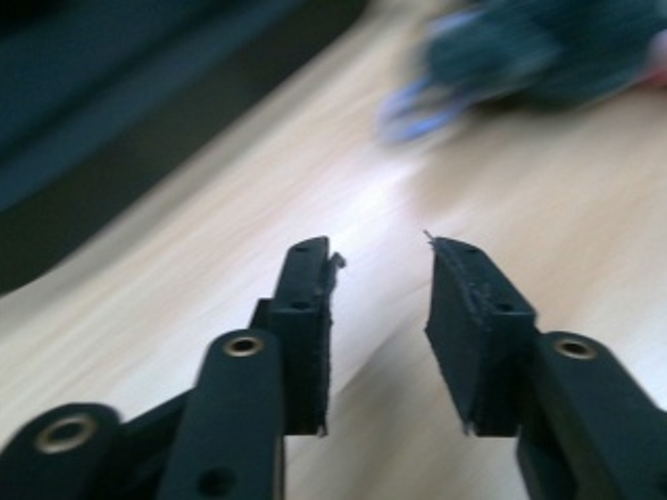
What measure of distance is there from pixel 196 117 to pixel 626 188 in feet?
0.486

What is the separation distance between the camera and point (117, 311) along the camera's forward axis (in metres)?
0.143

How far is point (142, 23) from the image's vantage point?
0.221 metres

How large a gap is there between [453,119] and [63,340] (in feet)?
0.502

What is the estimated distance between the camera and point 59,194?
0.462ft

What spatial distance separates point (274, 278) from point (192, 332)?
1.16 inches

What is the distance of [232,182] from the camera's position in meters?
0.166

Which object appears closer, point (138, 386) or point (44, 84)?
point (138, 386)

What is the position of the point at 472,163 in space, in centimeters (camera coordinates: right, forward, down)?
(4.9, 15.9, -3.1)

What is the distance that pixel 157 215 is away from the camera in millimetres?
162

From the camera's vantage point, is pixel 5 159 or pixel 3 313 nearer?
pixel 3 313

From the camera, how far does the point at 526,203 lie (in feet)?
0.486

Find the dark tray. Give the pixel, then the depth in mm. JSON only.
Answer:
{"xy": [53, 134], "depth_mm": 186}

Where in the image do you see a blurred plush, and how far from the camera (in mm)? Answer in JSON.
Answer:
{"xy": [561, 46], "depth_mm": 145}

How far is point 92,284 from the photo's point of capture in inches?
5.89

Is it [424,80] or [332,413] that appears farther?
[424,80]

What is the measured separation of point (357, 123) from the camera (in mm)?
175

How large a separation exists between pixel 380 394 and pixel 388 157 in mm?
85

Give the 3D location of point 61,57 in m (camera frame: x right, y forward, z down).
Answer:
(-0.128, 0.212, -0.091)
